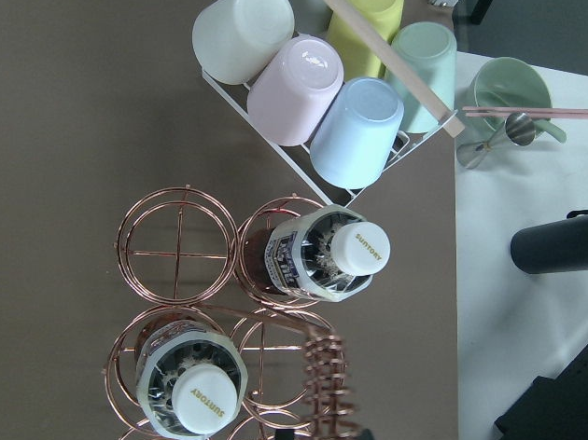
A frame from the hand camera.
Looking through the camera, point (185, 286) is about 18.1 in away.
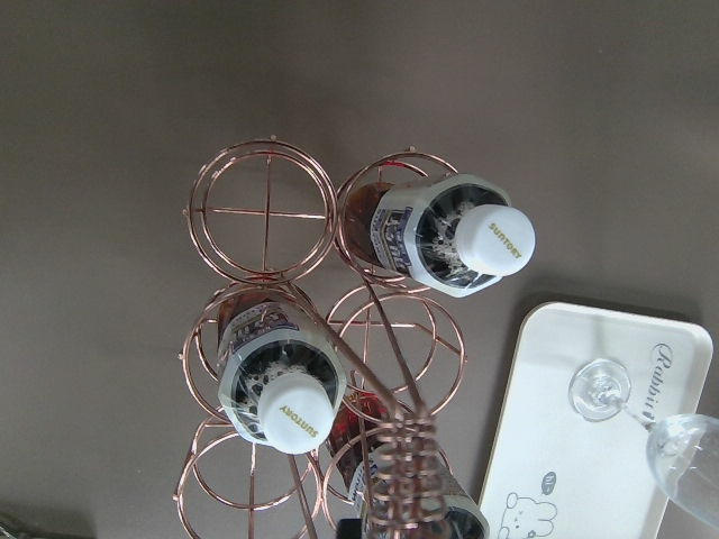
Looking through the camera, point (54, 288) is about 17.9 in away.
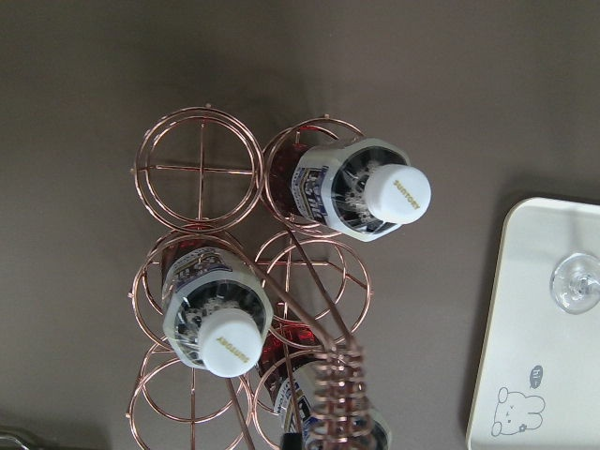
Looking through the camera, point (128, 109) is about 15.7 in away.
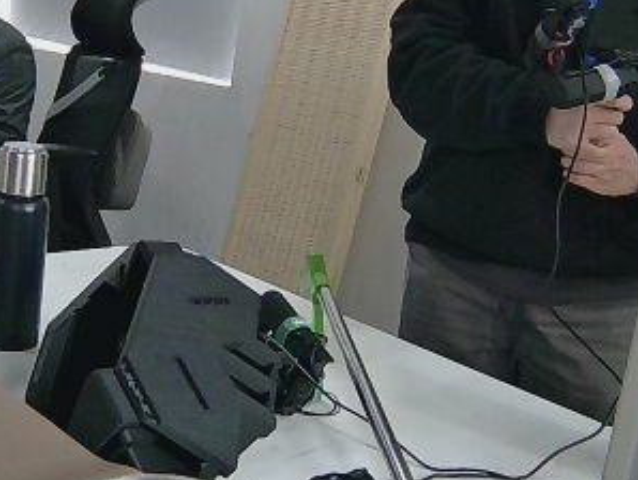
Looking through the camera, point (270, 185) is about 115.0 in away.
